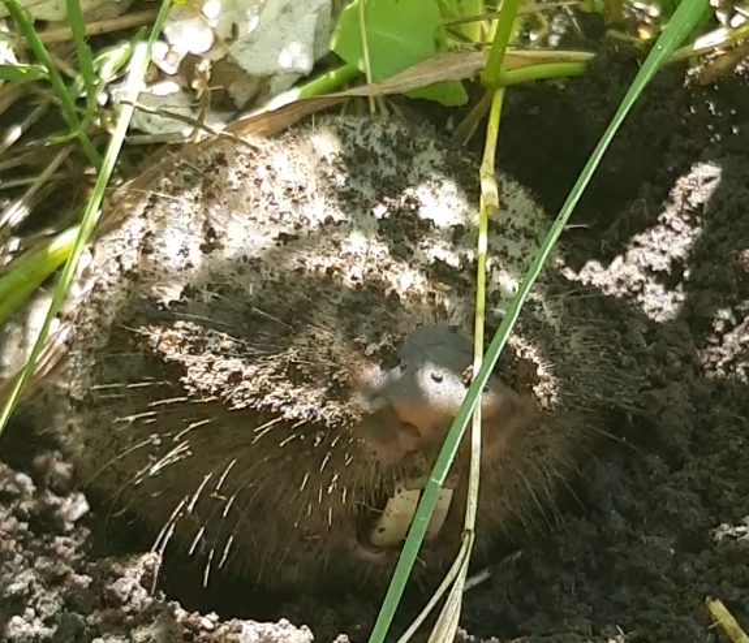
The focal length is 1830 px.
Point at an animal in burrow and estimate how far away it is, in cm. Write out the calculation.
Position in the image: (318, 355)
Edges: (42, 382), (615, 350)
Size in pixels = sqrt((615 - 42)^2 + (382 - 350)^2) = 574 px
Actual size ≈ 7.0 cm
Distance from the camera = focal length * actual size / size in pixels = 1830 * 7.0 / 574 = 22.3 cm
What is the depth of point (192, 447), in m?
0.22
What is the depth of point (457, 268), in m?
0.23
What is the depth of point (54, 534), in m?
0.23
